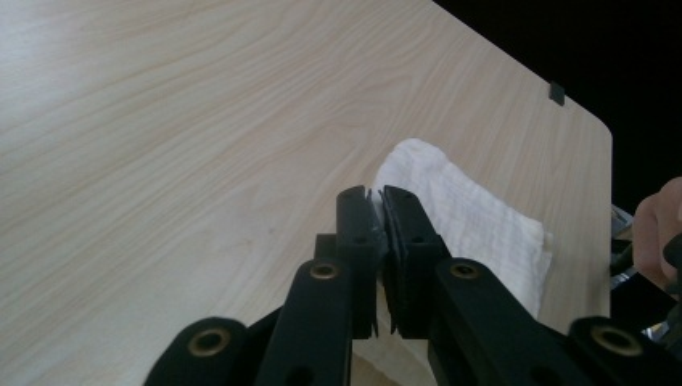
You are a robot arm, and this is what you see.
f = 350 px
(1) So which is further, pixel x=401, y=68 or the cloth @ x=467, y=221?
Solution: Pixel x=401, y=68 is the farther one.
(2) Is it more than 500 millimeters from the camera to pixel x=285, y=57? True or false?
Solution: False.
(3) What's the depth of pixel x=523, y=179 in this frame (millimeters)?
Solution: It's about 318 millimeters away.
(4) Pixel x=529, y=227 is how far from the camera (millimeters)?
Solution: The depth is 266 millimeters.
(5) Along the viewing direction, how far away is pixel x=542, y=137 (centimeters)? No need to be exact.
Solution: Its depth is about 37 centimeters.
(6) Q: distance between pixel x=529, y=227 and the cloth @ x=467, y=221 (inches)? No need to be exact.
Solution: I get 2 inches.
